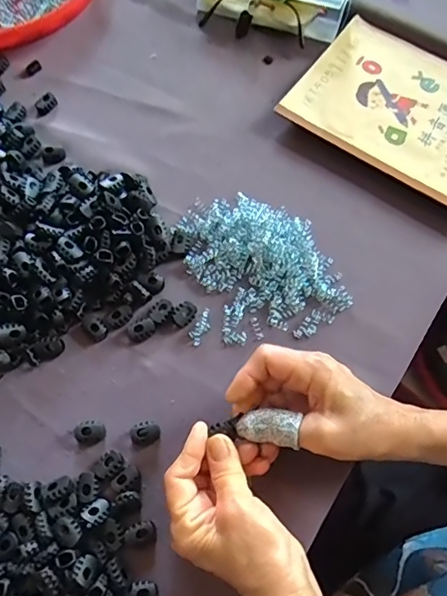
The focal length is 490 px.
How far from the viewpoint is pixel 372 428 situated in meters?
0.305

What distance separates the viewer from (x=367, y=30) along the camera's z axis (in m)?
0.505

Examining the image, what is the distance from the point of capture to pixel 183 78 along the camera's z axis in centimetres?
50.5

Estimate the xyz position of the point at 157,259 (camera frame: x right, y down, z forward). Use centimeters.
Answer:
(-5.7, -3.3, 42.4)

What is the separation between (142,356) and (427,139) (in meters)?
0.322

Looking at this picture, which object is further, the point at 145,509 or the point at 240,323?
the point at 240,323

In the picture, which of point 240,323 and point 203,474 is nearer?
point 203,474

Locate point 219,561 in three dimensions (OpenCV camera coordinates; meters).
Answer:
(-0.002, 0.156, 0.278)

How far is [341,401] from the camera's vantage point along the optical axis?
0.306 meters

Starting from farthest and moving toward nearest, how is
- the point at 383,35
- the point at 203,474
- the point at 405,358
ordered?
the point at 383,35, the point at 405,358, the point at 203,474

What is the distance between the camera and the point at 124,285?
406 millimetres

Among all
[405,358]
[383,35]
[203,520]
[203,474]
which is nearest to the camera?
[203,520]

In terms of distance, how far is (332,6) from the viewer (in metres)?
0.490

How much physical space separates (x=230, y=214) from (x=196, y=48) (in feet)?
0.699

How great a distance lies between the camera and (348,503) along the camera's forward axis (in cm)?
44.8

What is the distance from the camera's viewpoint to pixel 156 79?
1.668 feet

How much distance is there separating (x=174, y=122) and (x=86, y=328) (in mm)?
224

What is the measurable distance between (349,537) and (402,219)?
29.0cm

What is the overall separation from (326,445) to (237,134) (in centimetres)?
30.7

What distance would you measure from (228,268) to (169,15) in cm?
31.6

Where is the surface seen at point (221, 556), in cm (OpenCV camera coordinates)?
(-0.1, 15.3, 27.8)

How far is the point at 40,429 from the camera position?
37.1 centimetres
